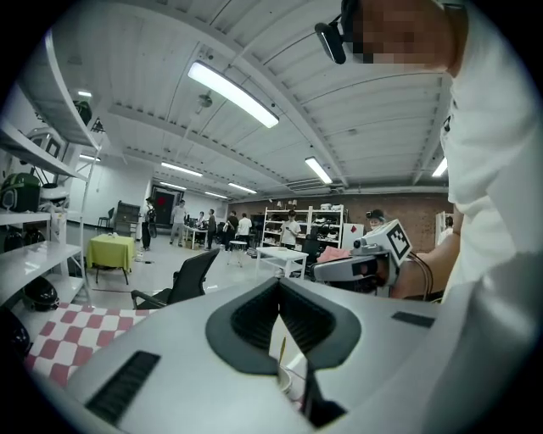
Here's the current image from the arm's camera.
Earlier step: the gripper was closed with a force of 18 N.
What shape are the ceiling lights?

They are long, narrow rectangles.

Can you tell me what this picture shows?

It shows a wide, fisheye view of a large workshop-like room with shelves, tables and several people, seen past a dark gripper, with a person in a white top close by on the right.

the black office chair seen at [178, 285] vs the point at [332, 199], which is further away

point at [332, 199]

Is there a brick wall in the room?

Yes, at the back.

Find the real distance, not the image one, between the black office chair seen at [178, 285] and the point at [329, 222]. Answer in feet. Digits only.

12.0

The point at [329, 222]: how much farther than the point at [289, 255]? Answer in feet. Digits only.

4.9

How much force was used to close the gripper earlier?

18 N

